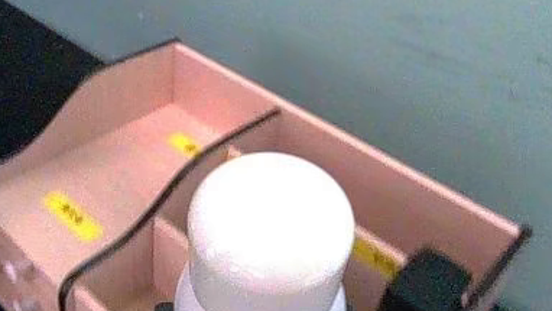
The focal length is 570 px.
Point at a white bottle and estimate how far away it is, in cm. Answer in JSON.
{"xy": [260, 297], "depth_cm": 10.5}
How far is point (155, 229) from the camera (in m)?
0.330
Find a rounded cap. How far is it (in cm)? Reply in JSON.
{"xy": [269, 217], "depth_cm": 10.8}
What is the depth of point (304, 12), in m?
0.457
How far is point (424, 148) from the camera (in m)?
0.432
